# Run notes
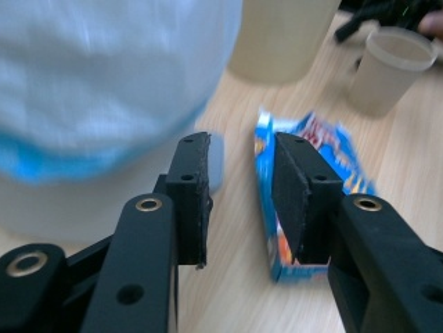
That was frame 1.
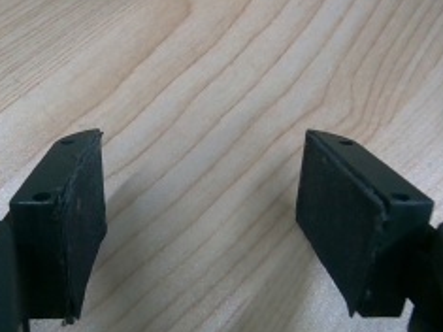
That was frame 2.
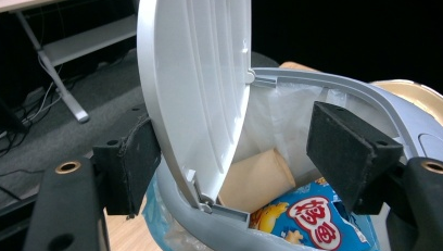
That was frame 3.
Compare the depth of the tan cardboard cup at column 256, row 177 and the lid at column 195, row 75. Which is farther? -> tan cardboard cup
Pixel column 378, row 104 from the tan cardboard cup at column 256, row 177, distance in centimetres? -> 14
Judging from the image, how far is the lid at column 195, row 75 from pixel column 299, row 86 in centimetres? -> 15
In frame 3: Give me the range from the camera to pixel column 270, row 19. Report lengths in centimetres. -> 119
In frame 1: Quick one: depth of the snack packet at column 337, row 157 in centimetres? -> 27
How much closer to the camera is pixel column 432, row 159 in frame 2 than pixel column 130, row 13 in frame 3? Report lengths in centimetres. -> 192
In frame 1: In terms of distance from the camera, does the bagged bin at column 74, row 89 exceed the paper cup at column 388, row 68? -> no
